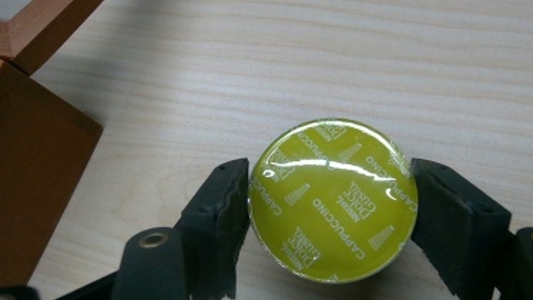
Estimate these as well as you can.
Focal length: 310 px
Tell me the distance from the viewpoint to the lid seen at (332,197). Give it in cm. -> 8.3 cm
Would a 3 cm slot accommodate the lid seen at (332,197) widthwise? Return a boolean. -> False
